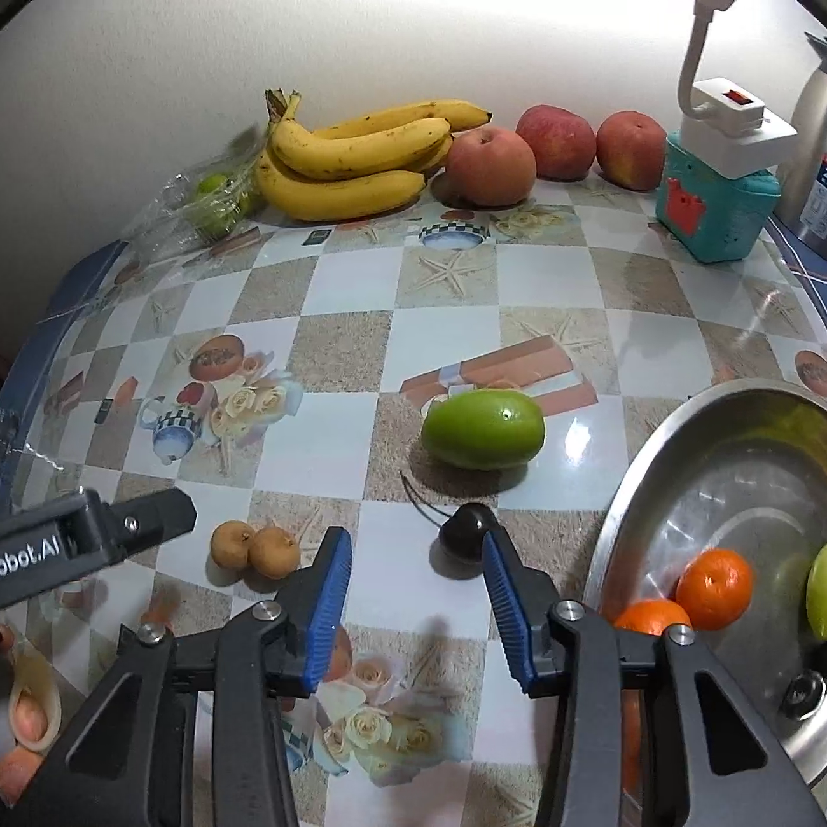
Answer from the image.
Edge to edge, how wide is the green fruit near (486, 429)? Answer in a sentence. The width of the green fruit near (486, 429) is 0.035 m.
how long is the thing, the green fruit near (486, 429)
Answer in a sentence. Tip to tip, the green fruit near (486, 429) measures about 0.055 m.
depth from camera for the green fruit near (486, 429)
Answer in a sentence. The green fruit near (486, 429) lies at roughly 0.162 m from the camera.
